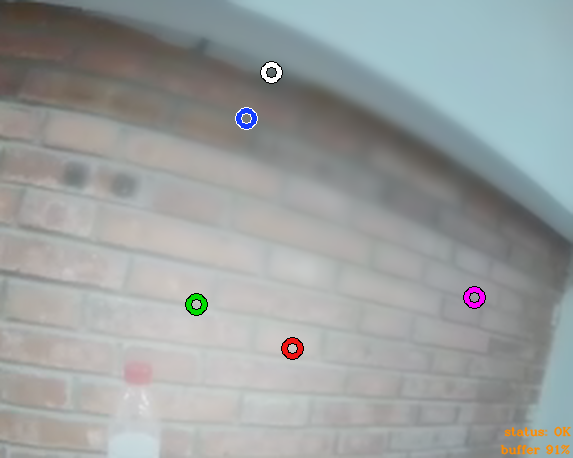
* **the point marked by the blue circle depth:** 22 in
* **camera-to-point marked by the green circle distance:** 20 in
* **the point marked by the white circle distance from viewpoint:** 23 in
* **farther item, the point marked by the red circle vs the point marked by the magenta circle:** the point marked by the magenta circle
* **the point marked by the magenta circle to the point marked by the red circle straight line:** 17 in
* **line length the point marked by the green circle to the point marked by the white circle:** 15 in
